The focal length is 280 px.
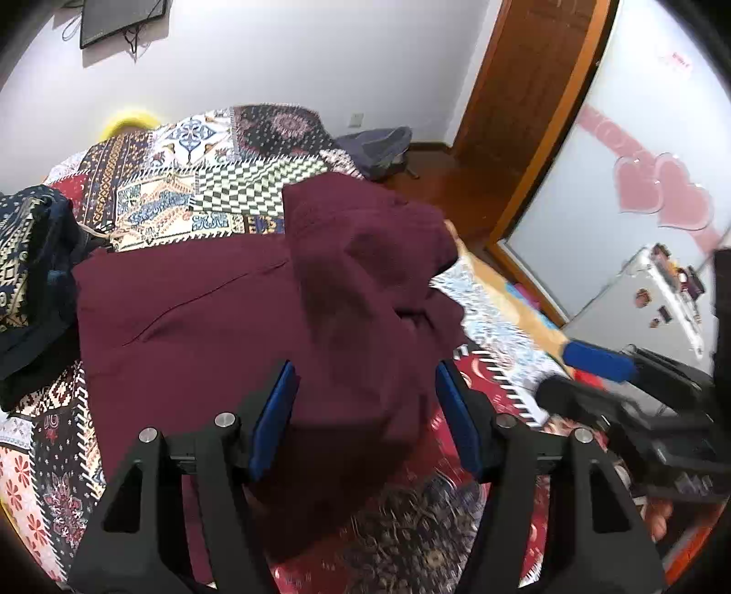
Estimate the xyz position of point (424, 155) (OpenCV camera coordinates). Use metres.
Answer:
(0.426, -1.037, 1.874)

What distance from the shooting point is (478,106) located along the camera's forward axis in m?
1.543

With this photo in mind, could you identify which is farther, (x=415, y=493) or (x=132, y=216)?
(x=132, y=216)

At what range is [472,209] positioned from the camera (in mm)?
1541

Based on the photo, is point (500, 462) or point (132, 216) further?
point (132, 216)

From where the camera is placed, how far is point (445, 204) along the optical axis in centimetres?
149.6

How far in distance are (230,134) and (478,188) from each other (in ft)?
5.511

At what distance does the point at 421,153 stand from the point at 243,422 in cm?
215.0

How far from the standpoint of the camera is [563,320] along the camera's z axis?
0.992m

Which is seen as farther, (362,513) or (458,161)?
(458,161)

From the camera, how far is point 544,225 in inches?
38.54

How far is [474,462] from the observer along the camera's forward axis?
6.5 cm

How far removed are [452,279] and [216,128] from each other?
0.579 meters

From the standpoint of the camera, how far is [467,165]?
185.3 centimetres

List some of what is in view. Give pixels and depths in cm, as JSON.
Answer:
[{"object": "large maroon garment", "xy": [256, 329], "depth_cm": 16.9}]

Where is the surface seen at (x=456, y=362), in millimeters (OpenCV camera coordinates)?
(75, 57, 223)

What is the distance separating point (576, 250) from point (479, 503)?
1.107 metres

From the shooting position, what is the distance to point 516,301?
1.123 ft
